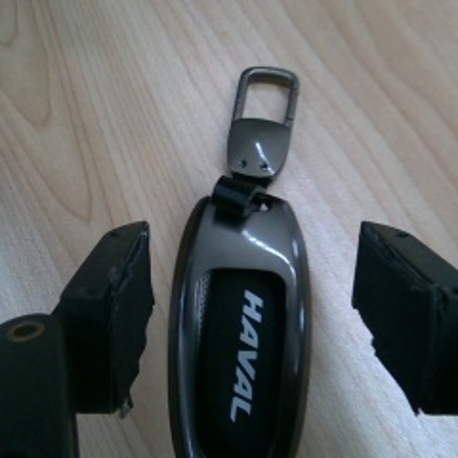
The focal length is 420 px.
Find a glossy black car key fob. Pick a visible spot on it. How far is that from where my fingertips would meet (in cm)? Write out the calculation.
Where the fingertips would meet: at (251, 252), depth ~ 11.2 cm
Glossy black car key fob: at (241, 291), depth ~ 12.3 cm
Forward = object depth - fingertip depth = 12.3 - 11.2 = 1.1 cm
Right of the fingertips ~ -0.2 cm
Down from the fingertips ~ 1.2 cm
Total distance = sqrt(forward**2 + right**2 + down**2) = sqrt(1.1**2 + (-0.2)**2 + 1.2**2) = 1.6 cm
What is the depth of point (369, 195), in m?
0.142
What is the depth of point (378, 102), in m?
0.149
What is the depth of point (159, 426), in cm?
12.9
